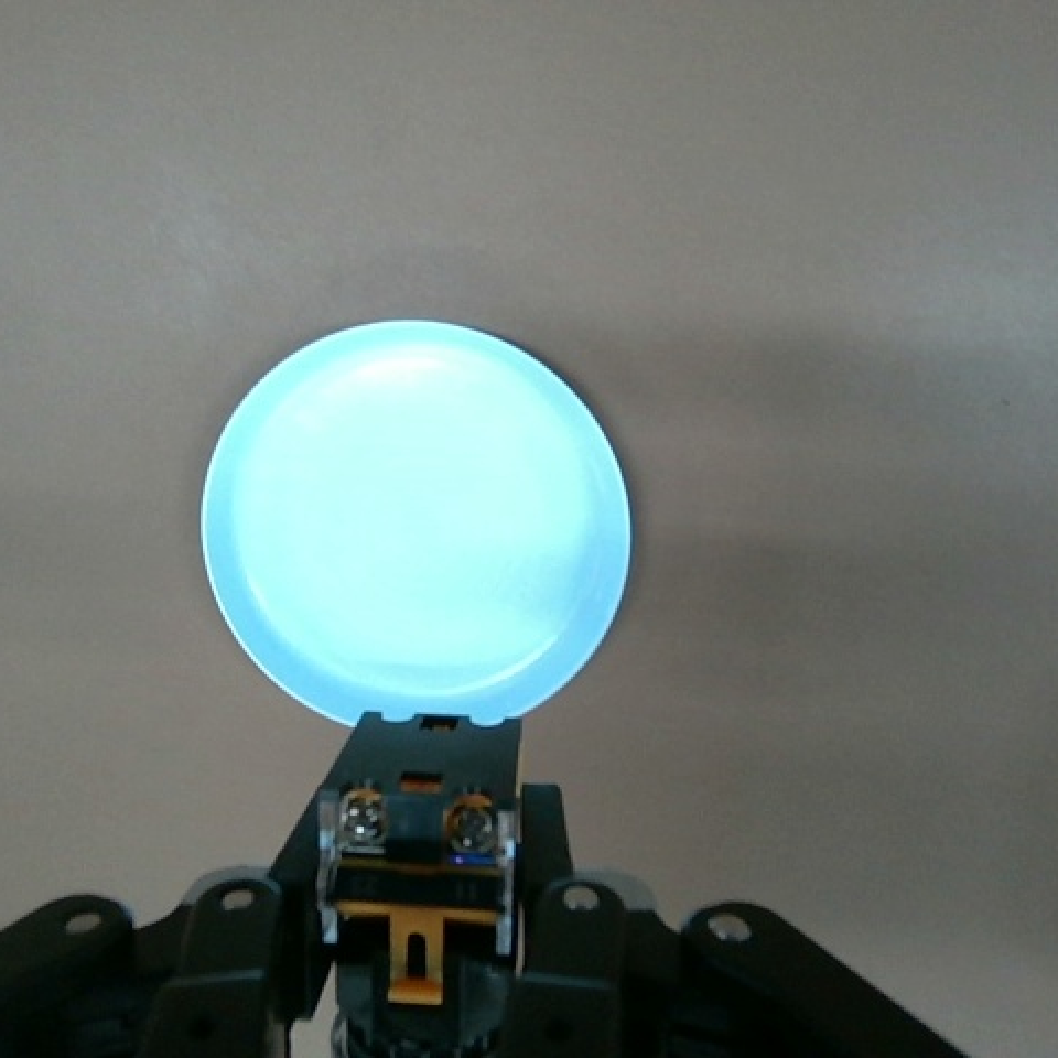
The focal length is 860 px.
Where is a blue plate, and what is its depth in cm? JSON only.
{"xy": [417, 519], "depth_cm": 38.3}
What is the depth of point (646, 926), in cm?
11.8
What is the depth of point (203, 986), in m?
0.092
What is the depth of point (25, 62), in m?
0.349
